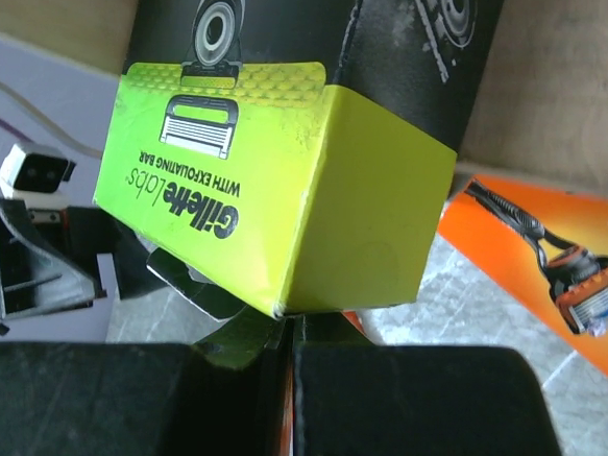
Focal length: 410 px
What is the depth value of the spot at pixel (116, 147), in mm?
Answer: roughly 136mm
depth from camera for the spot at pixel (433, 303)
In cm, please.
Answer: roughly 33.3cm
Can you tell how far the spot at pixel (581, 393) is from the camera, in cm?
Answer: roughly 25.8cm
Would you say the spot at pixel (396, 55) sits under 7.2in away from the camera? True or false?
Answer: true
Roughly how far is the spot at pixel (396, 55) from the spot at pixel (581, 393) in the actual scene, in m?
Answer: roughly 0.277m
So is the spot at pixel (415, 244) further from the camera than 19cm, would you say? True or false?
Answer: false
